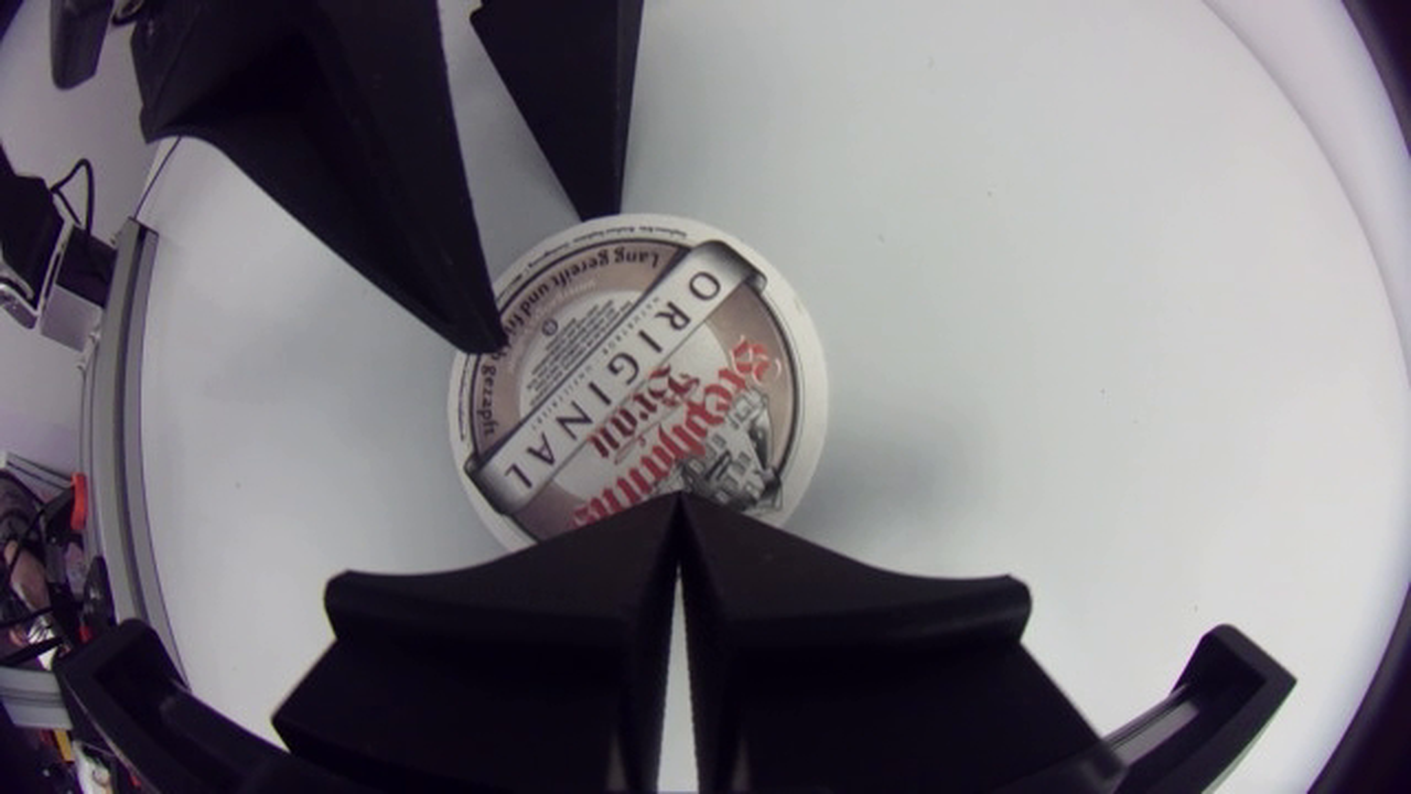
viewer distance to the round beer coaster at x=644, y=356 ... 12cm
